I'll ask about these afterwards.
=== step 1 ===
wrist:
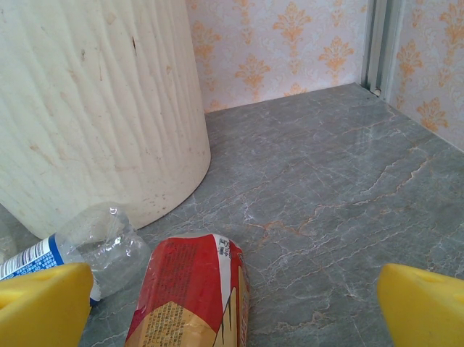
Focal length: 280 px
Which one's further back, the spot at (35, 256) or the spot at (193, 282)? the spot at (35, 256)
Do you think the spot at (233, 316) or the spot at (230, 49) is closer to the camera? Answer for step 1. the spot at (233, 316)
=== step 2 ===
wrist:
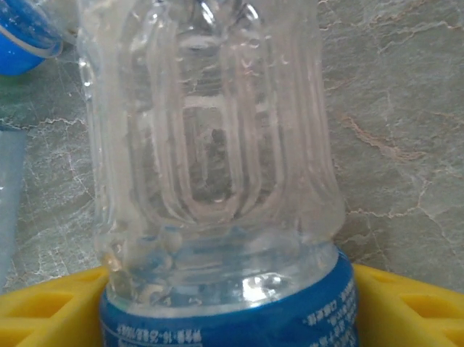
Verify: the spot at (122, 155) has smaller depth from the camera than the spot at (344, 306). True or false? false
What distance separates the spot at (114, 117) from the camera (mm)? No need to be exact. 117 millimetres
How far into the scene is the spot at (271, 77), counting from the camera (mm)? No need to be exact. 106 millimetres
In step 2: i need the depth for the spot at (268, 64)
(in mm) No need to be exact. 106 millimetres
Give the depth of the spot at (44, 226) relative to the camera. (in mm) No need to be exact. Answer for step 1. 247 millimetres
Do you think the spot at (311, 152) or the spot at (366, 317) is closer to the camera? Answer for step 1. the spot at (366, 317)
